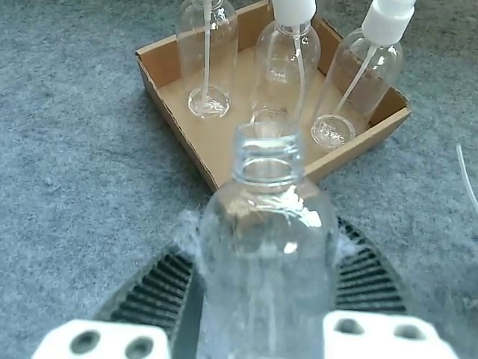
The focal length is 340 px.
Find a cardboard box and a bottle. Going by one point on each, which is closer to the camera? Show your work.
Cardboard box: at (206, 138), depth ≈ 27.8 cm
Bottle: at (206, 24), depth ≈ 20.9 cm
Compare the depths: 20.9 < 27.8
Closer: bottle
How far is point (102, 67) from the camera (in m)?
0.309
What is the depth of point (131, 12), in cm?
34.4
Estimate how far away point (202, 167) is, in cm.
23.8
